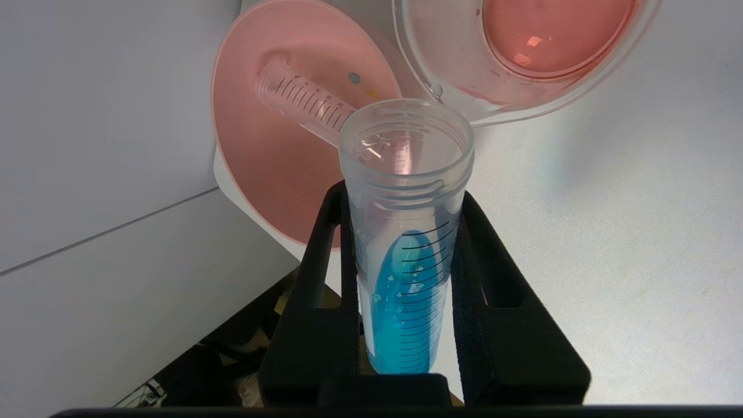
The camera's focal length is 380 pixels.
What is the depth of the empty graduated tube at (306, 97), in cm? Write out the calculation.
True size: about 2.7 cm
Edge pixels: (293, 119), (315, 84)
Apparent size = sqrt((315 - 293)^2 + (119 - 84)^2) = 41 px
Distance from the camera = focal length * true size / apparent size = 380 * 2.7 / 41 = 25.0 cm
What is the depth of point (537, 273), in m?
0.260
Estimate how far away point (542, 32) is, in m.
0.205
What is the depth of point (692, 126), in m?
0.187
